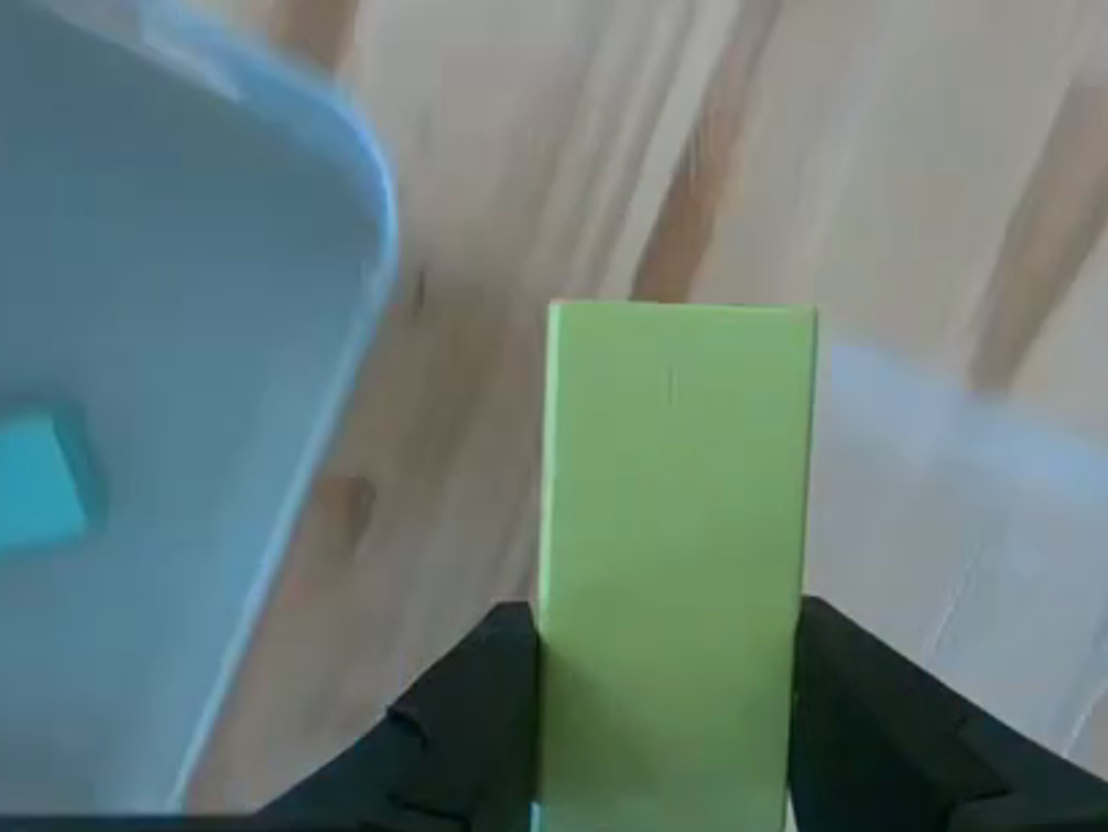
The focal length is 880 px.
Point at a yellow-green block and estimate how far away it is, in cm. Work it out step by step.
Position in the image: (675, 378)
Opposite edges: (539, 569), (799, 580)
Span in pixels = √((799 − 539)² + (580 − 569)²) = 260 px
Physical span ≈ 2.8 cm
Distance from the camera = focal length × physical span ÷ span in pixels = 880 × 2.8 ÷ 260 = 9.5 cm
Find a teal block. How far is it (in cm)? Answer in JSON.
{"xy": [9, 472], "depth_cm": 20.1}
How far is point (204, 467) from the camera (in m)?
0.220
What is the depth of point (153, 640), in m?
0.227
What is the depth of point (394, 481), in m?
0.228
